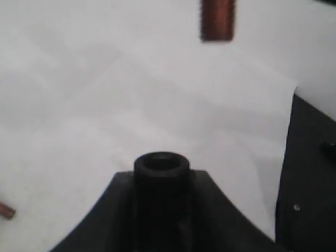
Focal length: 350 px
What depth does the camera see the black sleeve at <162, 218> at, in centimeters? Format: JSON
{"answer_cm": 10.6}

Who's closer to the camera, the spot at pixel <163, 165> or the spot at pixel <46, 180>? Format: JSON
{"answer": "spot at pixel <163, 165>"}

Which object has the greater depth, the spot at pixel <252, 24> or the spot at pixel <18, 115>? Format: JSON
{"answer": "spot at pixel <252, 24>"}

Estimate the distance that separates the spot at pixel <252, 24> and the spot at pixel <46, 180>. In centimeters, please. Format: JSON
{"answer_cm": 43.8}

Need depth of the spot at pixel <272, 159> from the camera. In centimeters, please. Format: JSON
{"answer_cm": 54.2}

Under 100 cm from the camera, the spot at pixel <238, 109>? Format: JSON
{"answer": true}

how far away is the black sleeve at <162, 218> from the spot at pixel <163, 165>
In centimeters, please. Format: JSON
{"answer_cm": 1.6}

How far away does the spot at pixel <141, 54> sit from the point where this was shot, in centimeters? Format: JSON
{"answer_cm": 56.5}

